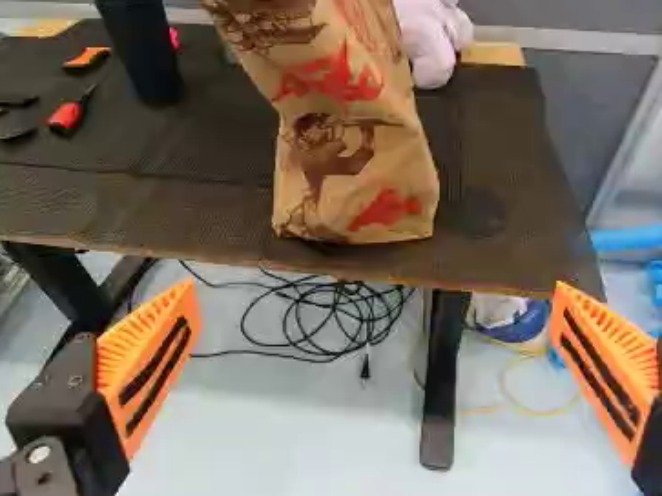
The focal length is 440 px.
Based on this photo, what's the distance between the creased paper bag at pixel (338, 95) and the table at pixel (168, 186)?
[a] 54 cm [b] 33 cm [c] 88 cm
b
What's the range from the camera to the creased paper bag at pixel (338, 95)?
[a] 71 cm [b] 35 cm
b
If I'm looking through this camera, how far away is the surface at (595, 70)?
[a] 27 cm [b] 48 cm [c] 156 cm [d] 87 cm
d
